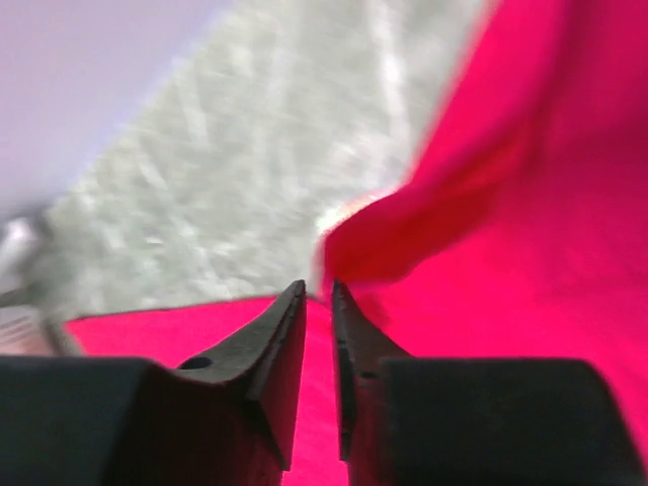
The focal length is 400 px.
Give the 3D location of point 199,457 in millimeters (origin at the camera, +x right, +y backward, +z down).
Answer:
(-16, -46, 25)

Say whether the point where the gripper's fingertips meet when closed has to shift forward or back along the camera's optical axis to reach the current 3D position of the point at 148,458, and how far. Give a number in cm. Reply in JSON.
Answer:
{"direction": "back", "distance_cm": 11.5}

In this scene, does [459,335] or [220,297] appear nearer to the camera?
[459,335]

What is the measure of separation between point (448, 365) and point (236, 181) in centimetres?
25.2

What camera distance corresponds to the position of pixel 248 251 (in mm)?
283

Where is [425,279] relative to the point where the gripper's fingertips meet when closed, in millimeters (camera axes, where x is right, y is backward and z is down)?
(54, -58, 2)

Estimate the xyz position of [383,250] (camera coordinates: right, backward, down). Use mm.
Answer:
(26, -201, 5)

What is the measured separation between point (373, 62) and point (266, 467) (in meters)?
0.18

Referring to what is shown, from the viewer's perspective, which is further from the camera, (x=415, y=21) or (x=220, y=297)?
(x=220, y=297)

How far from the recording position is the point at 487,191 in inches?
6.98

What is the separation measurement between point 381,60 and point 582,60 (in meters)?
0.09

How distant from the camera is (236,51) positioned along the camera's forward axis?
238mm

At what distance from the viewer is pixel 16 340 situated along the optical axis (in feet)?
1.67

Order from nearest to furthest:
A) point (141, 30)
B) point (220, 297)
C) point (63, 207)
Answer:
1. point (141, 30)
2. point (220, 297)
3. point (63, 207)

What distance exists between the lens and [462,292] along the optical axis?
0.20m

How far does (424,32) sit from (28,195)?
16.02 inches

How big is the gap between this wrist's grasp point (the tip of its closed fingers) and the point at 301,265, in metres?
0.11

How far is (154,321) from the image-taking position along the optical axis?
0.38 metres

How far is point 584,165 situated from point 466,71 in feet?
0.21

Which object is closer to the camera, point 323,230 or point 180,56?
point 323,230

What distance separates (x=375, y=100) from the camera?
0.20m

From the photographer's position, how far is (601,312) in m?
0.17

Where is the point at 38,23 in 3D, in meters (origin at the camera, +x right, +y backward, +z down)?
(-0.144, -0.193, -0.107)

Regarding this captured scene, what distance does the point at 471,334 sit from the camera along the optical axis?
0.20 metres

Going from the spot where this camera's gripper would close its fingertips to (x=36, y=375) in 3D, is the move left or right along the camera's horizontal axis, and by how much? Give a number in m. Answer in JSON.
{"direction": "left", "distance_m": 0.020}

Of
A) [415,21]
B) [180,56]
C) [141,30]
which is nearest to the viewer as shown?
[415,21]

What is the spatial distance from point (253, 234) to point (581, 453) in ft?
0.84
